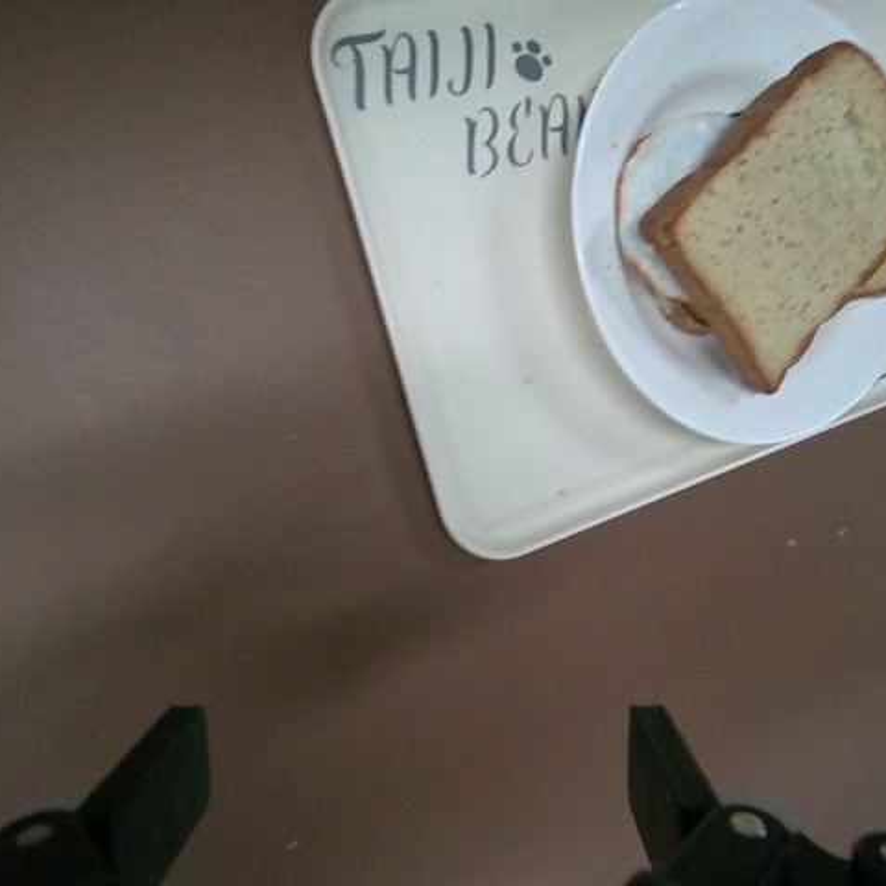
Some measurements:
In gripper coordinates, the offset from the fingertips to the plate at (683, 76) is 116 millimeters to the right, 227 millimeters up and 200 millimeters forward.
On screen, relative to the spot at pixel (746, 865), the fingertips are higher.
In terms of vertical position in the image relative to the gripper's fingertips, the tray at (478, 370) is further up.
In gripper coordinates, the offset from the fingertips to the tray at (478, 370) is 17 millimeters to the right, 85 millimeters up and 193 millimeters forward.
